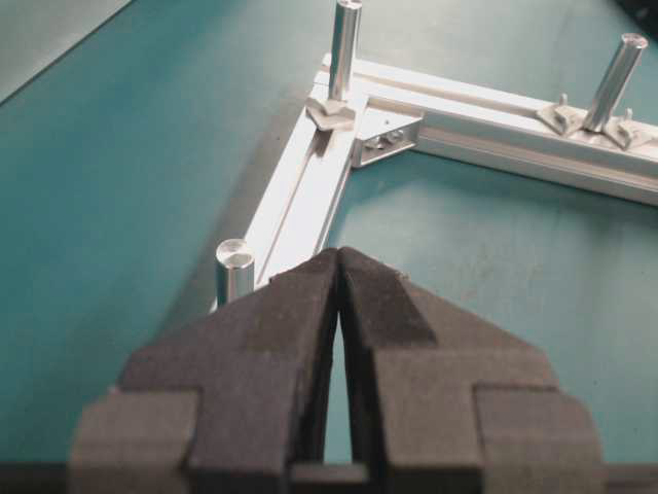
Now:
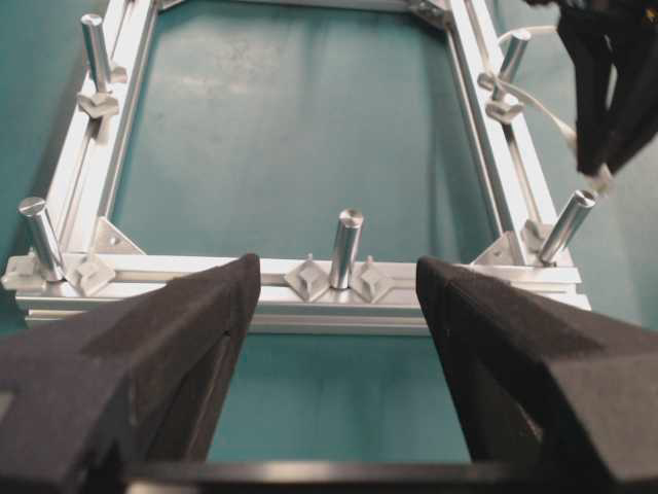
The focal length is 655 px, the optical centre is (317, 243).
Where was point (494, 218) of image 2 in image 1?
out of view
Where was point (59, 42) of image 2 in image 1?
[191, 198]
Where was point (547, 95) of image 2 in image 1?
out of view
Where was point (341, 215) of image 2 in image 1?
out of view
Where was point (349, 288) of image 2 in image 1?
out of view
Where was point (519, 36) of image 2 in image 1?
out of view
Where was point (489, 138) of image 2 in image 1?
out of view
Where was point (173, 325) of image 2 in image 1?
on the gripper
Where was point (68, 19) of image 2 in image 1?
[215, 157]
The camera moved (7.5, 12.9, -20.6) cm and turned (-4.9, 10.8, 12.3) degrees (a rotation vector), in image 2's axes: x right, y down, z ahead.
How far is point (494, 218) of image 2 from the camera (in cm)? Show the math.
Match in image 1: out of view, so can't triangulate
Depth ≈ 42.4 cm
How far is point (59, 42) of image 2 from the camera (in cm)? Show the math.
Match in image 1: (191, 198)
Lens distortion: small
With the camera's turn undone = (191, 198) rotated by (4.9, -10.8, -12.3) degrees = (42, 181)
Disparity in y = 181 − 42 = 139 px
Pixels from centre = 181 − 243 = -62 px
Depth = (focal length × move down − pixels from centre × move ahead) ÷ disparity = (655 × 12.9 − (-62) × (-20.6)) ÷ 139 = (8449.5 − 1277.2) ÷ 139 = 7172.3 ÷ 139 = 51.6 cm
